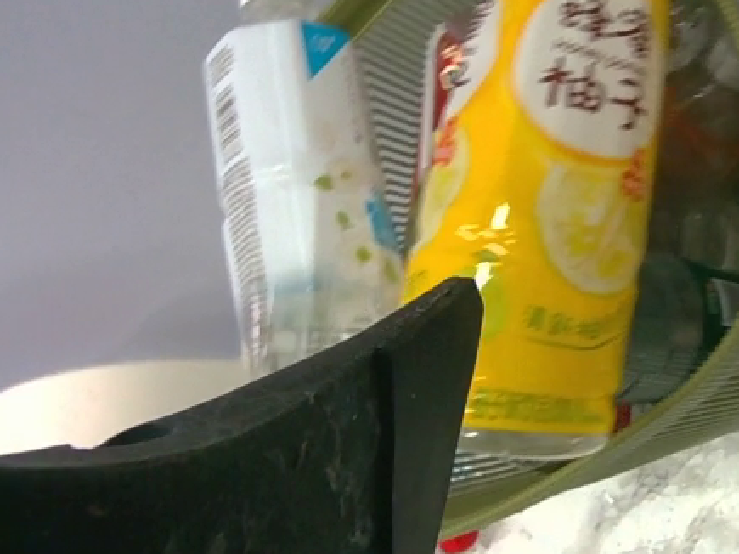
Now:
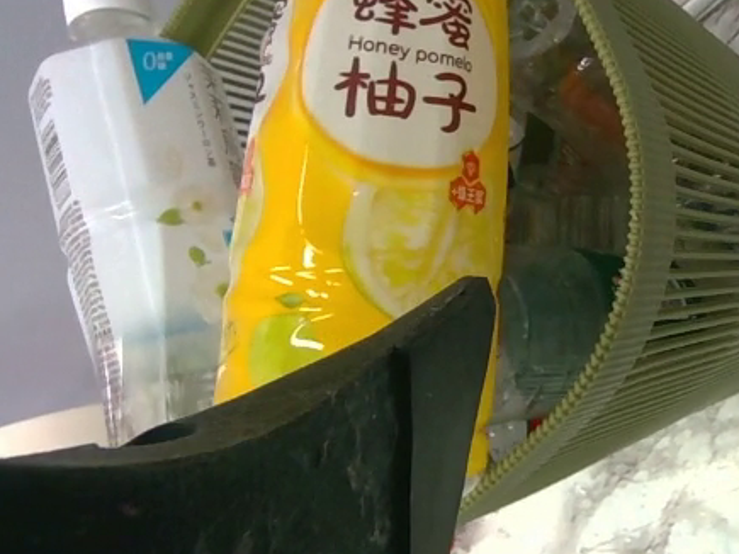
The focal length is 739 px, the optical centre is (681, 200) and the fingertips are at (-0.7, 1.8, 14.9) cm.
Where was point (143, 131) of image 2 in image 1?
[306, 104]
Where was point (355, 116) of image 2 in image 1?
[555, 107]
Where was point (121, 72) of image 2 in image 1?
[293, 49]
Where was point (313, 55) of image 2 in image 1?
[524, 51]
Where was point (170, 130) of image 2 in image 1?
[327, 105]
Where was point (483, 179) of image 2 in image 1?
[644, 174]
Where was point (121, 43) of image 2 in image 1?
[295, 24]
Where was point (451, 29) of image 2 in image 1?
[637, 42]
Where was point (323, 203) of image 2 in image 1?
[521, 176]
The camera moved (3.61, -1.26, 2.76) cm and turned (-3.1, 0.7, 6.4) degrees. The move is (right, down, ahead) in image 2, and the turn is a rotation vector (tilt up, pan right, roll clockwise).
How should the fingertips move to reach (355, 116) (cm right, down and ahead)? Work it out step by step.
In image 1: (555, 107)
Lens distortion: small
Corrected for the turn = (555, 107) rotated by (3.1, -0.7, -6.4) degrees = (533, 81)
Parallax in x = 533 − 355 = 178 px
Pixels from centre = 533 − 681 = -148 px
Depth = (focal length × move right − pixels from centre × move ahead) ÷ parallax = (739 × 3.61 − (-148) × 2.76) ÷ 178 = (2667.79 − (-408.48)) ÷ 178 = 3076.27 ÷ 178 = 17.3 cm
Right of the camera = (x − centre x) × depth ÷ focal length = (355 − 681) × 17.3 ÷ 739 = -7.6 cm
Down from the camera = (y − centre y) × depth ÷ focal length = (116 − 200) × 17.3 ÷ 739 = -2.0 cm
From the fingertips = (right, down, depth) − fingertips = (-7.6, -2.0, 17.3) − (-0.7, 1.8, 14.9) = (-6.9, -3.8, 2.4) cm
Is that point where the fingertips would close? no
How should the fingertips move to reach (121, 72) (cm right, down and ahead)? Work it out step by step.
In image 1: (293, 49)
Lens distortion: small
Corrected for the turn = (293, 49) rotated by (3.1, -0.7, -6.4) degrees = (260, 52)
Parallax in x = 260 − 121 = 139 px
Pixels from centre = 260 − 681 = -421 px
Depth = (focal length × move right − pixels from centre × move ahead) ÷ parallax = (739 × 3.61 − (-421) × 2.76) ÷ 139 = (2667.79 − (-1161.96)) ÷ 139 = 3829.75 ÷ 139 = 27.6 cm
Right of the camera ≈ -21.2 cm
Down from the camera ≈ -4.9 cm
From the fingertips = (right, down, depth) − fingertips = (-21.2, -4.9, 27.6) − (-0.7, 1.8, 14.9) = (-20.5, -6.7, 12.7) cm
Is that point where the fingertips would close? no
